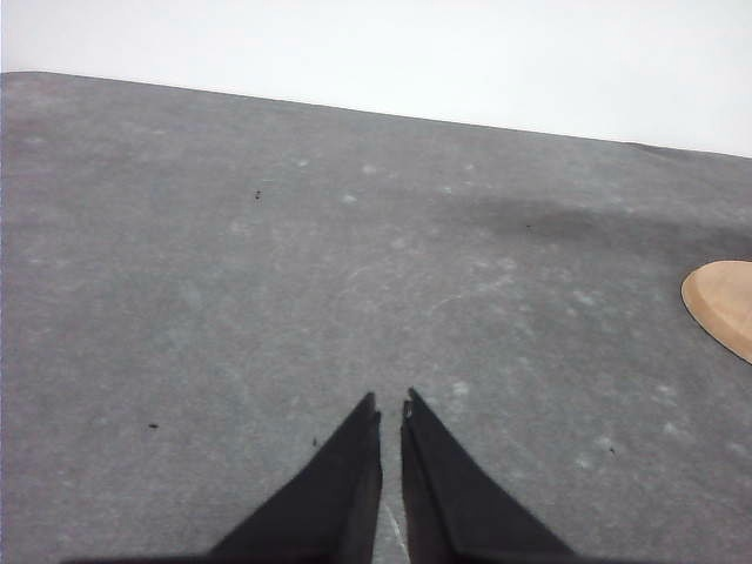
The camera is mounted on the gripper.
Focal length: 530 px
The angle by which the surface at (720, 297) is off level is 1 degree.
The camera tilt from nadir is 57 degrees.
